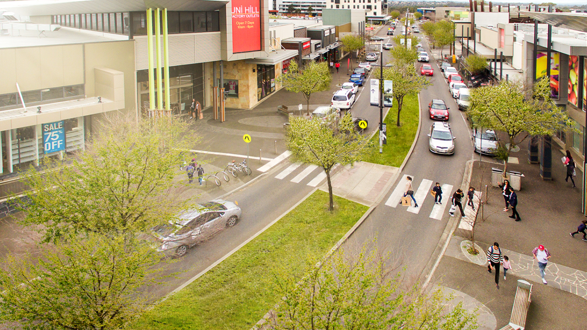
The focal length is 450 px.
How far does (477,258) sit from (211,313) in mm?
9524

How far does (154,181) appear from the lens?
12534 millimetres

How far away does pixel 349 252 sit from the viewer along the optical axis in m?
12.5

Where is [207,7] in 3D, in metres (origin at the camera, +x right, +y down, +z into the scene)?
(-6.17, -11.28, 32.01)

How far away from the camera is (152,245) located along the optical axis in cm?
1186

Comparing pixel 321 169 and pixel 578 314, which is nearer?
pixel 578 314

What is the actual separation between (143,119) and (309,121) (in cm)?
777

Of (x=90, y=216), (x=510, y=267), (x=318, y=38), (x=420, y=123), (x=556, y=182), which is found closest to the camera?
(x=90, y=216)

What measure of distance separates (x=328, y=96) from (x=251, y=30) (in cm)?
1160

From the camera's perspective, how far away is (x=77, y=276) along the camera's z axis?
29.2ft

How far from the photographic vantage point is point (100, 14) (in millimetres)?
31829

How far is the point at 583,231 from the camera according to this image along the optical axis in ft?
55.6

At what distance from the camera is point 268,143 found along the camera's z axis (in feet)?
97.8

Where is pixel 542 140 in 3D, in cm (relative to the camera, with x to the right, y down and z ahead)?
(1296, -126, 2313)

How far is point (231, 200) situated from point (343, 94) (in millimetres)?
20236

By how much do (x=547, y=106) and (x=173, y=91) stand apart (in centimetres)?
2424

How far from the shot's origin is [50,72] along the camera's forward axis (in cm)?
2171

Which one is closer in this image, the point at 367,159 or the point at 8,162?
the point at 8,162

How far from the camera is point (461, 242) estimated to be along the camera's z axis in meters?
17.3

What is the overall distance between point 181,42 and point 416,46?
4979 centimetres

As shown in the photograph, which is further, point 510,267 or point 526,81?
point 526,81

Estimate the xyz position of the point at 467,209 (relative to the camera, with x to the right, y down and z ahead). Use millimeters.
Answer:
(7862, 2023, 20258)

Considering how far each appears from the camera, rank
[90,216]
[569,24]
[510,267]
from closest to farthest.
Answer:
[90,216]
[510,267]
[569,24]
